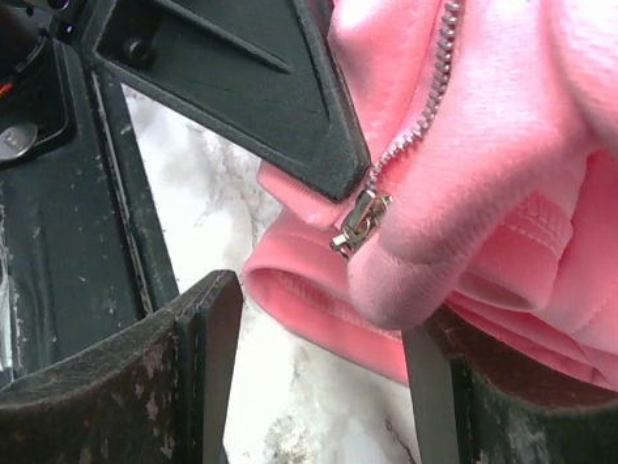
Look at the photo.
**The metal slider at (x=358, y=222) from the zipper teeth at (x=440, y=55), distance?**
0.04 m.

**Say the depth of the zipper teeth at (x=440, y=55).**
0.11 m.

**Give the depth of the spot at (x=531, y=341) relative to the camera.**
0.16 m.

**How much farther off is the metal slider at (x=358, y=222) than the spot at (x=521, y=47)?**
0.06 m.

**Range to the spot at (x=572, y=124)?**
0.06 m.

**Could you tell me how far apart the spot at (x=572, y=124) and the spot at (x=437, y=356) really are?**
0.05 m.

